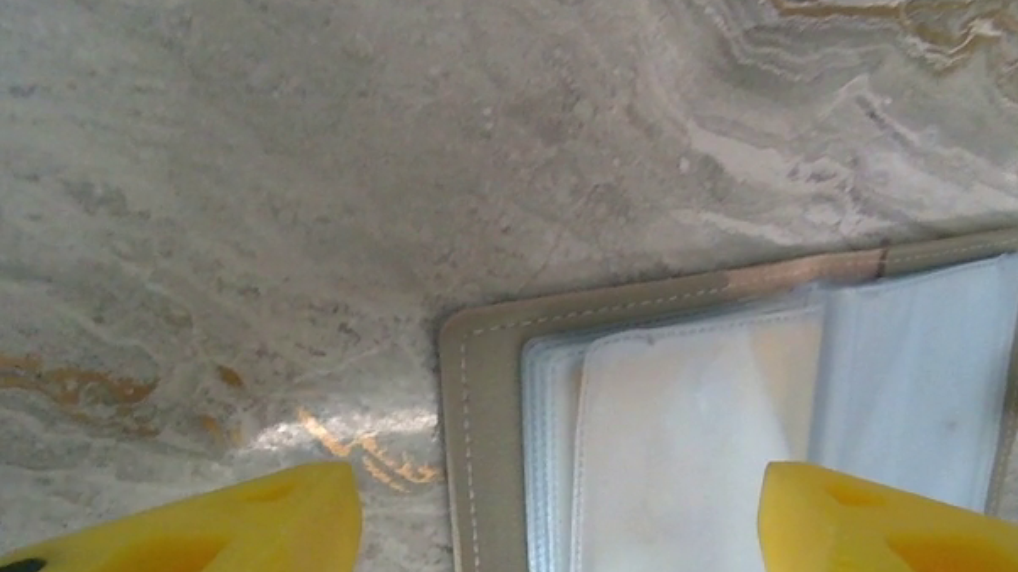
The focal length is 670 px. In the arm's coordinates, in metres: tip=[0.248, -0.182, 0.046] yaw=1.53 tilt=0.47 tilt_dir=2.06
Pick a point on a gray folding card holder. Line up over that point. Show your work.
Gray folding card holder: pixel (482, 341)
Where the gripper would land: (491, 409)
Offset right in the picture: about -0.002 m
Offset up in the picture: about 0.013 m
Picture right, in the arm's axes = (cos(yaw), sin(yaw)) = (cos(1.53), sin(1.53)) = (0.041, 0.999)
Picture up, in the arm's axes = (-sin(yaw), cos(yaw)) = (-0.999, 0.041)
Move = offset right * picture right + offset up * picture up = -0.002 * (0.041, 0.999) + 0.013 * (-0.999, 0.041) = (-0.013, -0.001) m
Goal = tip + move = (0.248, -0.182) + (-0.013, -0.001) = (0.235, -0.183) m
Distance to move = sqrt((-0.013)^2 + (-0.001)^2) = 0.013 m
Lined up already (within 0.02 m)? 0.013 < 0.02, so yes
